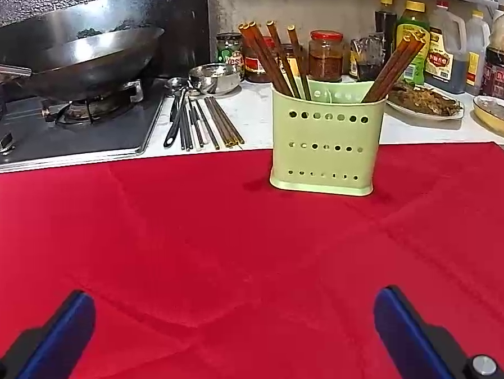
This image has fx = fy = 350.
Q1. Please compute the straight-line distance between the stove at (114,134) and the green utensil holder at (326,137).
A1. ~0.402 meters

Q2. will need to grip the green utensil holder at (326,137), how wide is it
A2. ~0.132 meters

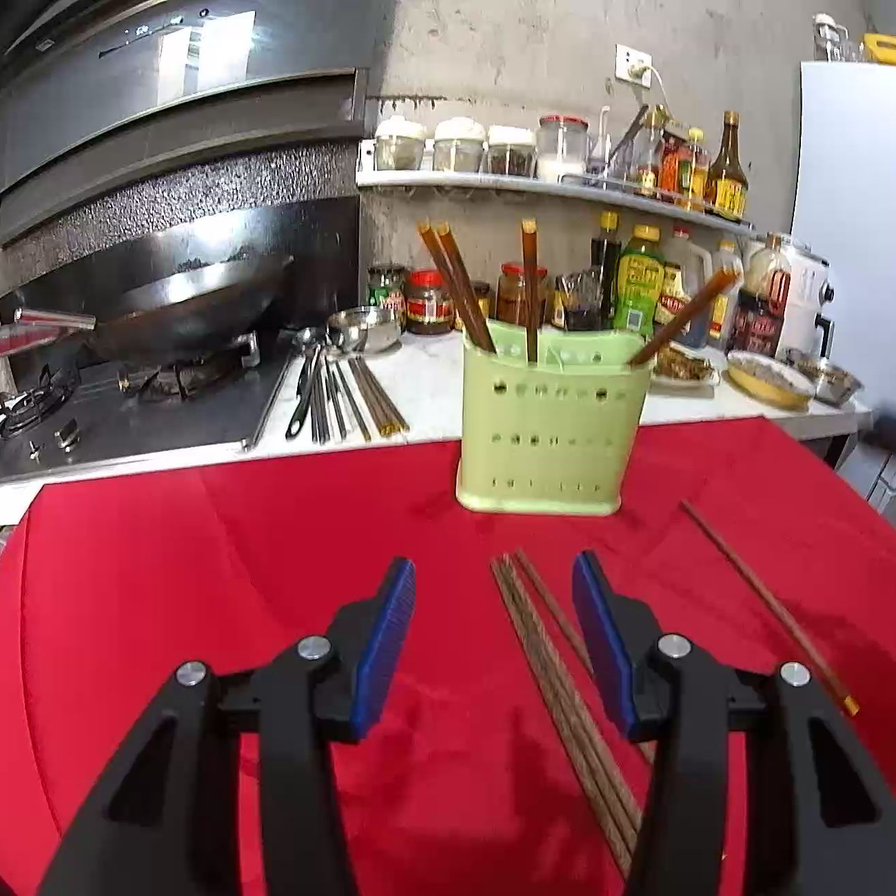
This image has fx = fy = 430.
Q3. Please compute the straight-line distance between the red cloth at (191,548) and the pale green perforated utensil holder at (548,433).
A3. ~0.295 meters

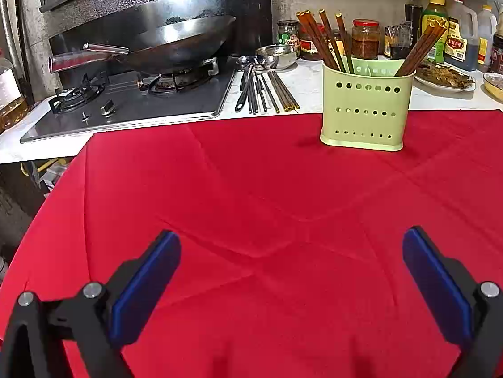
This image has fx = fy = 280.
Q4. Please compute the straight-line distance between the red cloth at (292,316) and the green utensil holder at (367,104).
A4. ~0.306 meters

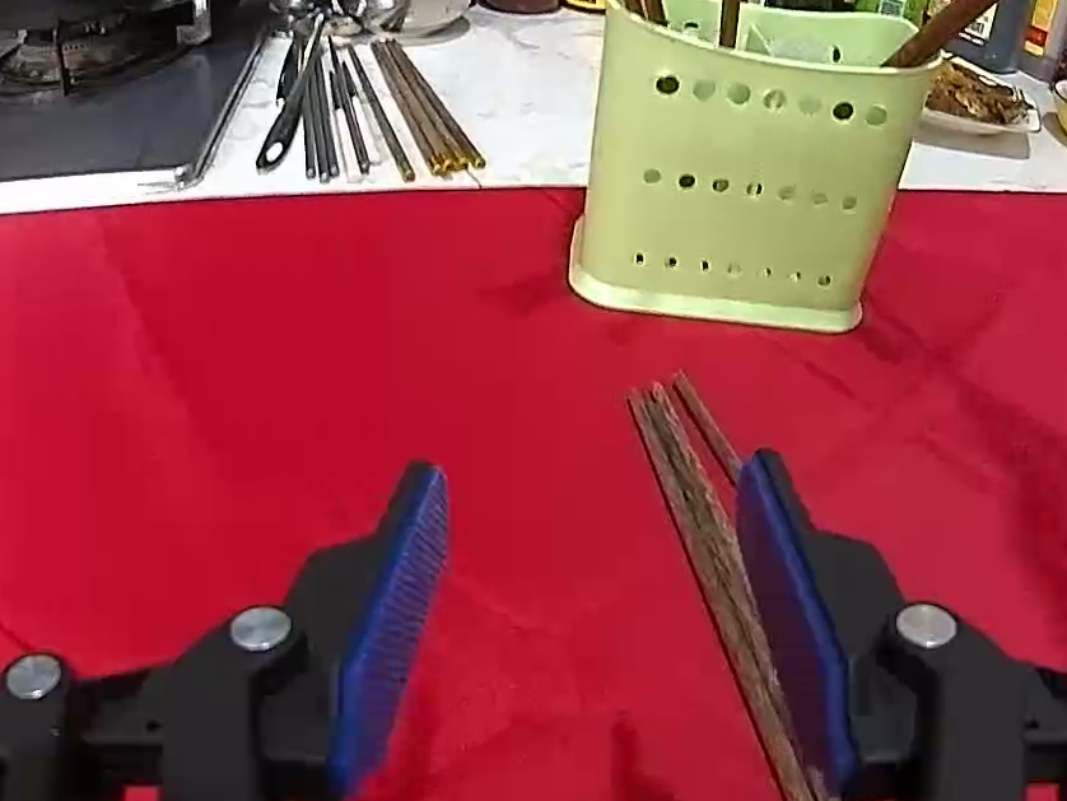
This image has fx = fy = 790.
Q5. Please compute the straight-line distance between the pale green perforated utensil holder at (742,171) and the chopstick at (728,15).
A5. ~0.070 meters

